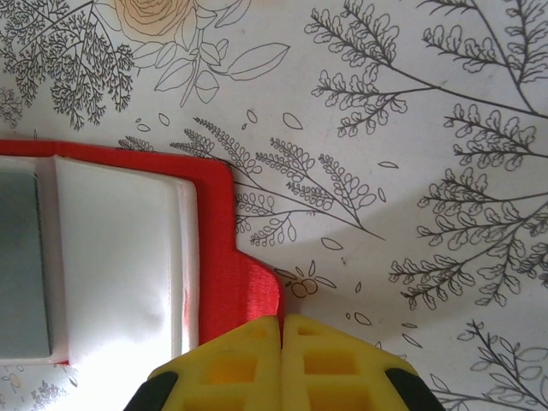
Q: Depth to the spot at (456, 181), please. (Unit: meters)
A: ~0.081m.
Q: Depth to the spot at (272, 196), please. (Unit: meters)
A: ~0.102m.
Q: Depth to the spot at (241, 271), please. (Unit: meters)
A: ~0.110m.
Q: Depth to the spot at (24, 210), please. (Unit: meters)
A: ~0.133m.
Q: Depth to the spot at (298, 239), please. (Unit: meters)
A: ~0.101m.
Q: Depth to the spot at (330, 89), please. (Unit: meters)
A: ~0.090m.
